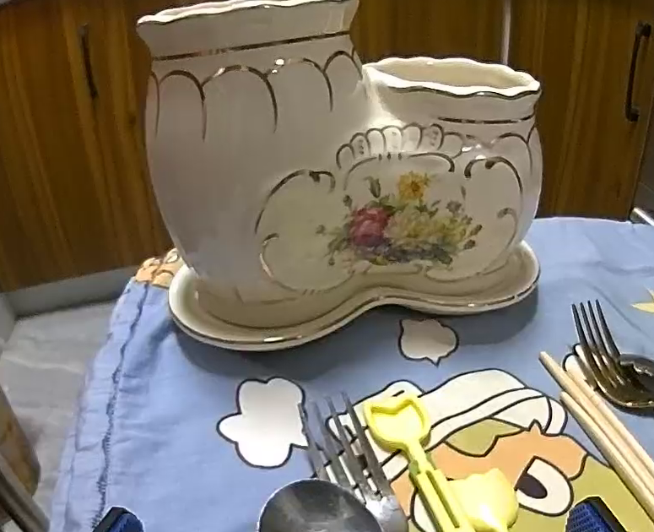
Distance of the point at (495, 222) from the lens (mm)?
The depth is 210 mm.
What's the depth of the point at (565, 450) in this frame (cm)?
About 18.2 cm.
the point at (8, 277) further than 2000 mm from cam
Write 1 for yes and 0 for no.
0
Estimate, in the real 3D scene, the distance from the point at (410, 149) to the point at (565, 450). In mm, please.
Straight line: 134 mm.
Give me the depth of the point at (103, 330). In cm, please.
Close to 110.8 cm.
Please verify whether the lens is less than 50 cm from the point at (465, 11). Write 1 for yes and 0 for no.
0
